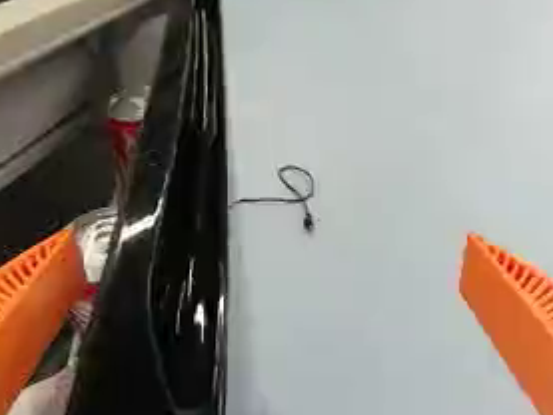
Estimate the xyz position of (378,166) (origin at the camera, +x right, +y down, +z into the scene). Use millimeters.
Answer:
(318, -132, 1506)

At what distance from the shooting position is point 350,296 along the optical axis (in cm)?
113.5

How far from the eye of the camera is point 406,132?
164.4 cm

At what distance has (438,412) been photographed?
3.084 feet

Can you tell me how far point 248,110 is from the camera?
1776 millimetres

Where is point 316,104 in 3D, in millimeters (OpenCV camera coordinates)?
(150, -397, 1803)

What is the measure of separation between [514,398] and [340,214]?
1.893 ft

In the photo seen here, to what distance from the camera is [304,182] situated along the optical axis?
1.45m

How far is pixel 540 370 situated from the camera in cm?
13.9

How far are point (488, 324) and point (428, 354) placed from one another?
919 mm

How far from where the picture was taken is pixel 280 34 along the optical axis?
7.673 ft

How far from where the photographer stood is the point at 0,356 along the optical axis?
13.4 centimetres

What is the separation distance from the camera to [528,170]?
1.48 meters

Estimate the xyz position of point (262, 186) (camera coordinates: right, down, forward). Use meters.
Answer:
(-0.044, -0.066, 1.437)
